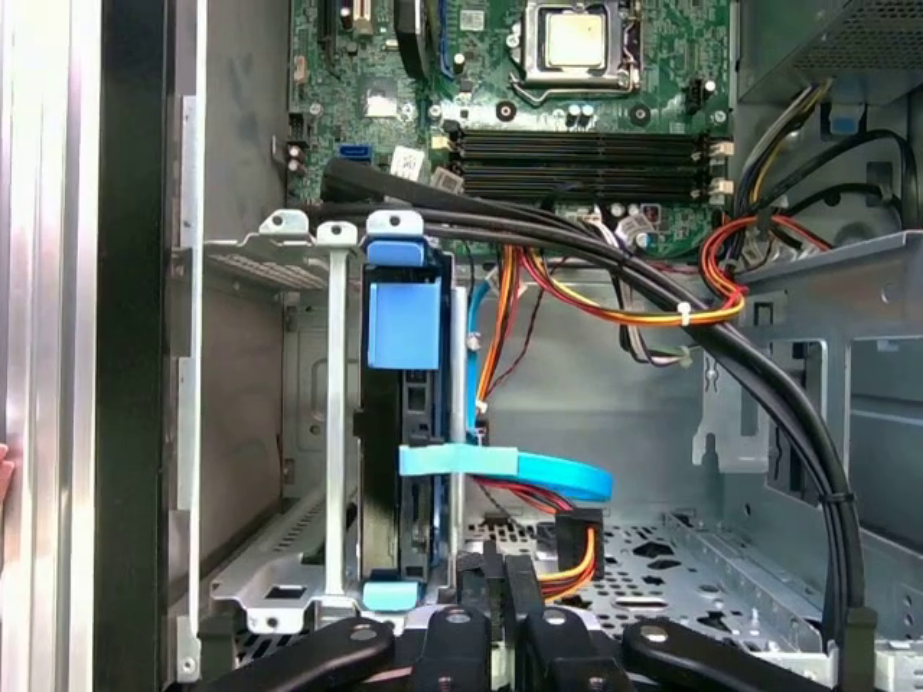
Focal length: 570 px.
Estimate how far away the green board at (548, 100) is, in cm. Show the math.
Physical span ≈ 24.5 cm
Endpoints: (290, 100), (727, 100)
Span in the image = 727 - 290 = 437 px
Distance from the camera = focal length · physical span / span in the image = 570 · 24.5 / 437 = 32.0 cm
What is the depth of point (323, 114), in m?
0.32
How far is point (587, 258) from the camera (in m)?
0.26
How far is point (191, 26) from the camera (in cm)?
16.5
